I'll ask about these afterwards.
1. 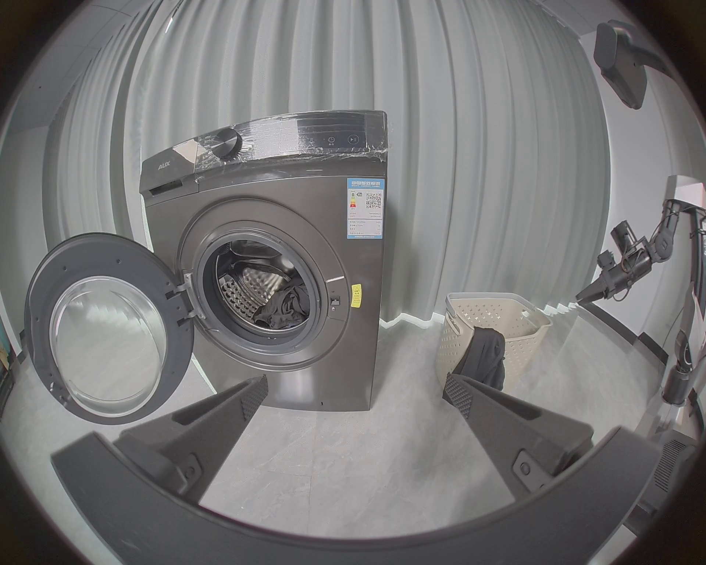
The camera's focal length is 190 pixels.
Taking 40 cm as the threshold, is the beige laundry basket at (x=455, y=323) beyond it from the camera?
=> yes
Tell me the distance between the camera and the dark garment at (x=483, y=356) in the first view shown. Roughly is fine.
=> about 46 cm
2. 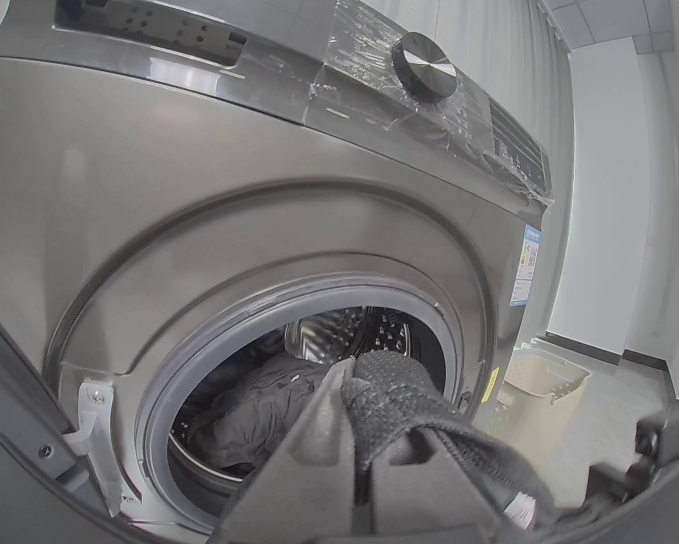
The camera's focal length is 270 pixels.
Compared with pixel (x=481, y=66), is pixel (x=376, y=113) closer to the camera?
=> yes
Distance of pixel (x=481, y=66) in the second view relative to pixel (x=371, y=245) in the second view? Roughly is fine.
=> about 138 cm
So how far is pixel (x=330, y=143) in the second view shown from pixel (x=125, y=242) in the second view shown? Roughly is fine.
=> about 13 cm
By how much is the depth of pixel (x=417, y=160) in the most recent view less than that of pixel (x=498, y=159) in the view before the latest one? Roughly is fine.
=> 55 cm
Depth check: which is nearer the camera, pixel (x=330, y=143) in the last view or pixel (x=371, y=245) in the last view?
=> pixel (x=330, y=143) in the last view
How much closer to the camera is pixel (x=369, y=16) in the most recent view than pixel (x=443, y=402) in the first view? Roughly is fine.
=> 47 cm
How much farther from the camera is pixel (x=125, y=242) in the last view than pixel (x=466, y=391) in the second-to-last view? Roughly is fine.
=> 4 cm
